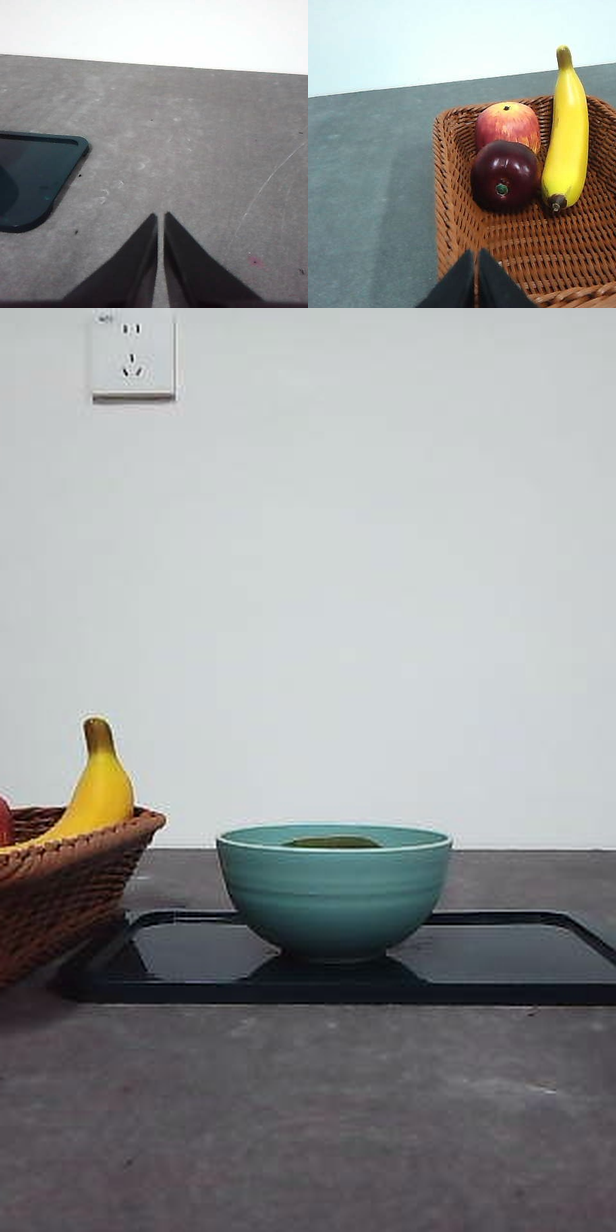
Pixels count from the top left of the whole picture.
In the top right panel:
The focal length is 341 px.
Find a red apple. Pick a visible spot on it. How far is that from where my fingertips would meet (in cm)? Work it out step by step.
Where the fingertips would meet: pixel (479, 259), depth ~ 12.3 cm
Red apple: pixel (507, 124), depth ~ 33.5 cm
Ahead = object depth - fingertip depth = 33.5 - 12.3 = 21.2 cm
Right of the fingertips ~ 3.0 cm
Down from the fingertips ~ -8.2 cm
Total distance = sqrt(ahead**2 + right**2 + down**2) = sqrt(21.2**2 + 3.0**2 + (-8.2)**2) = 22.9 cm
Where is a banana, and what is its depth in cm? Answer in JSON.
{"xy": [567, 127], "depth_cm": 34.8}
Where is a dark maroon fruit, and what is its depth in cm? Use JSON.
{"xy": [503, 175], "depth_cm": 28.8}
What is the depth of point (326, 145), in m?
0.48
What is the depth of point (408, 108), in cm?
59.7
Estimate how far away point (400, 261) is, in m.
0.29
